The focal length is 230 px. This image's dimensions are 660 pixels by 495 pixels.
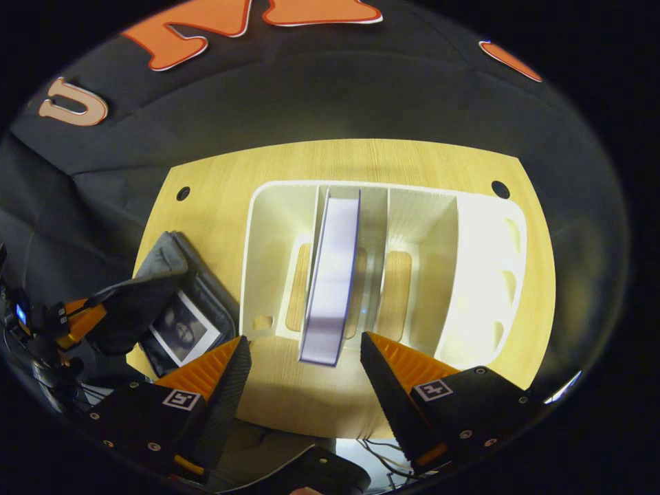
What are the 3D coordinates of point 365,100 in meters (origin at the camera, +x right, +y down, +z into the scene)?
(0.079, -0.302, 0.314)

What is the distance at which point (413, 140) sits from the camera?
0.45 meters

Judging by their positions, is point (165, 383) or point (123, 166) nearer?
point (165, 383)

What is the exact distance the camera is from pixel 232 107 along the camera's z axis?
1.101ft

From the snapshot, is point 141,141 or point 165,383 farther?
point 141,141

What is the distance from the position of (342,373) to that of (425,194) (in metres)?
0.33

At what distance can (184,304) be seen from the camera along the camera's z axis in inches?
14.85

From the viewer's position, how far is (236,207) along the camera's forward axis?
485mm

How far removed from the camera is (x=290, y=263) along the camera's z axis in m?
0.40

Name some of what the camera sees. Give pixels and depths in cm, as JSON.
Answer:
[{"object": "pale wood-grain table", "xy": [279, 399], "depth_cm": 31.6}]

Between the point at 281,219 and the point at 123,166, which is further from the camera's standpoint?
the point at 123,166

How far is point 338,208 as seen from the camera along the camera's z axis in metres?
0.18

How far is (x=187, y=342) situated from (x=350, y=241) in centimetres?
42.5

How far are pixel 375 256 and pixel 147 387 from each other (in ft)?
1.21

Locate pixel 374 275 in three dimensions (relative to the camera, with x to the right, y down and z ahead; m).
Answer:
(0.077, 0.053, 0.370)

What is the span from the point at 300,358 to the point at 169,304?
41.8 cm

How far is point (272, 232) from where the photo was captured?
1.045 ft

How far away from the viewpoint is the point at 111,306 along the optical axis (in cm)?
21.0
